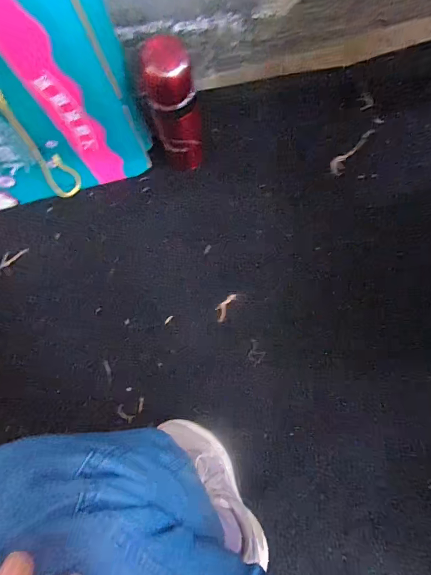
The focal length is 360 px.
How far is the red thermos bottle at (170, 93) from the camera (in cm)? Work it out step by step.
Endpoints: (158, 35), (182, 170)
Real span ≈ 19.9 cm
Span in pixels = sqrt((182 - 158)^2 + (170 - 35)^2) = 137 px
Distance = focal length * real span / span in pixels = 360 * 19.9 / 137 = 52.3 cm
